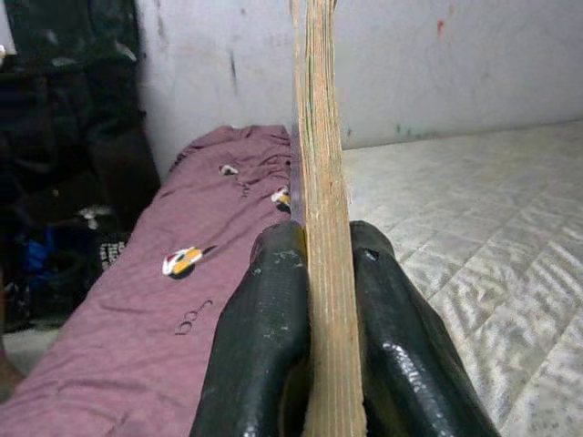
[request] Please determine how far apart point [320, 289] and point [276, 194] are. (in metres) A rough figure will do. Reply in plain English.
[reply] The estimated distance from point [276, 194] to point [320, 289] is 0.98 m.
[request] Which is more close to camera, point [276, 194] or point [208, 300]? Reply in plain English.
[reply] For point [276, 194] versus point [208, 300], closer to the camera is point [208, 300].
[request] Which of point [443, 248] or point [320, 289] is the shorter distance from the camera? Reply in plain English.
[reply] Out of point [443, 248] and point [320, 289], closest to the camera is point [320, 289].
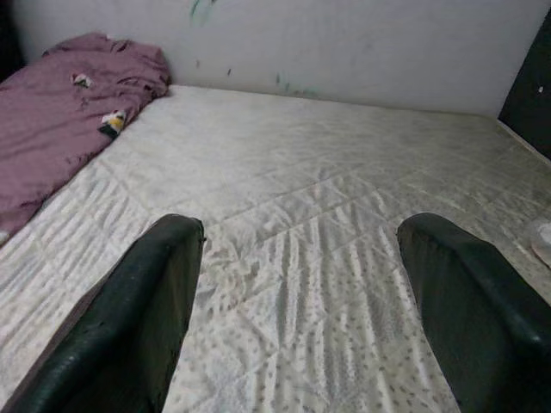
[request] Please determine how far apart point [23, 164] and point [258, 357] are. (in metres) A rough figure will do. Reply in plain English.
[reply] The estimated distance from point [258, 357] to point [23, 164] is 0.67 m.
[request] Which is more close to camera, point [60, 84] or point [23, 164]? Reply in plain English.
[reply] For point [60, 84] versus point [23, 164], closer to the camera is point [23, 164].
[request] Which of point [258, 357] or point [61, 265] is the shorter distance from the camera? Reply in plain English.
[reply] Out of point [258, 357] and point [61, 265], closest to the camera is point [258, 357].
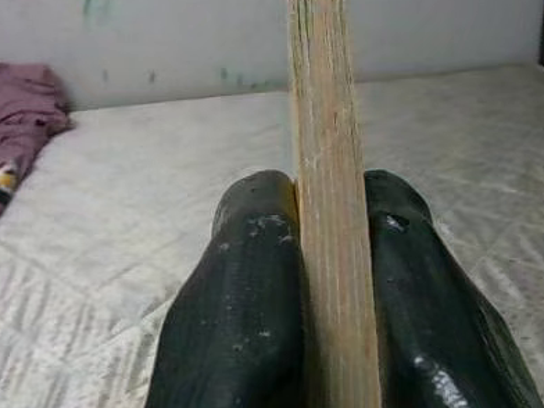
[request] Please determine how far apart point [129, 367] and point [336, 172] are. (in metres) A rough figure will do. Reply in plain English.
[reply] The estimated distance from point [336, 172] to point [129, 367] is 0.62 m.
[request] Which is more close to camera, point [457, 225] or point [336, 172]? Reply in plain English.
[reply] For point [457, 225] versus point [336, 172], closer to the camera is point [336, 172].
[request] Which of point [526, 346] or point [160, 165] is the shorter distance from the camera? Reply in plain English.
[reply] Out of point [526, 346] and point [160, 165], closest to the camera is point [526, 346].
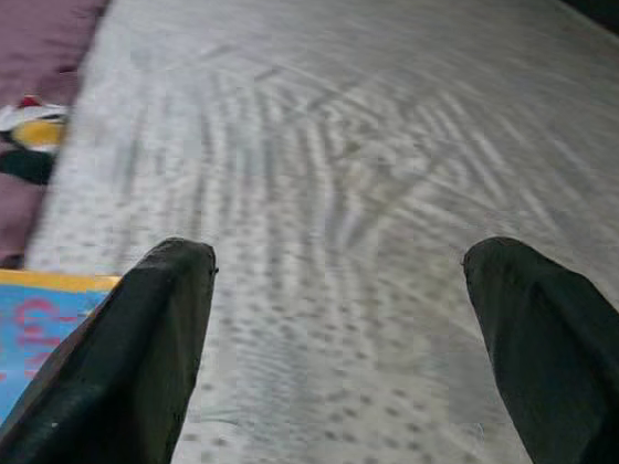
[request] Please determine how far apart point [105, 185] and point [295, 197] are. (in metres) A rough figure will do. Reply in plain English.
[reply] The estimated distance from point [295, 197] to point [105, 185] is 0.19 m.
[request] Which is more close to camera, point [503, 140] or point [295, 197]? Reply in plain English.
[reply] For point [503, 140] versus point [295, 197], closer to the camera is point [295, 197].
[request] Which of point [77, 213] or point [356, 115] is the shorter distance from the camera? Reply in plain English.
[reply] Out of point [77, 213] and point [356, 115], closest to the camera is point [77, 213].
